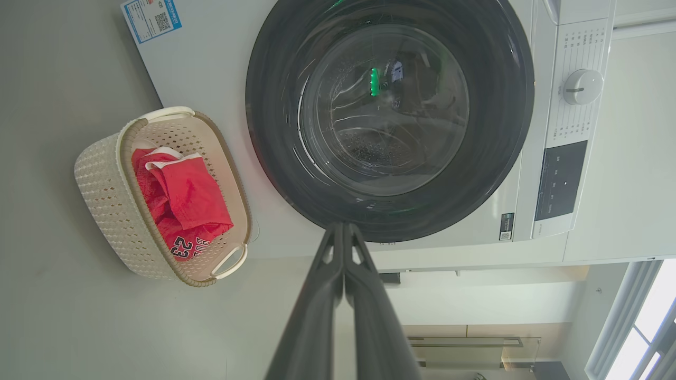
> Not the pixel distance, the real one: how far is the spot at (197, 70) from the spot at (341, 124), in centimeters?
26.9cm.
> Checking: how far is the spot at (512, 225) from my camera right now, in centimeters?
51.0cm.
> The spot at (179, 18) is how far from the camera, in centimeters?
41.0cm.
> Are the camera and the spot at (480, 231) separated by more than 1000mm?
Nope.
